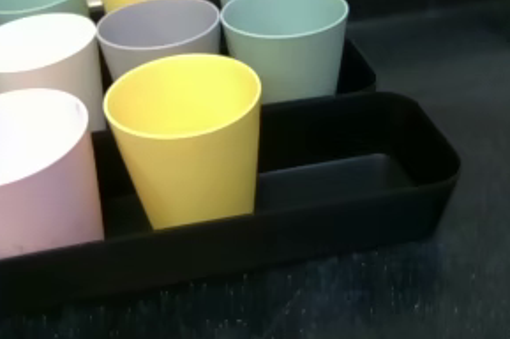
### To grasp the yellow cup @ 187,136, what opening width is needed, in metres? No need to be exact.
Approx. 0.07 metres.

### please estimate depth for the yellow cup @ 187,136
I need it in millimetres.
Approx. 246 millimetres.

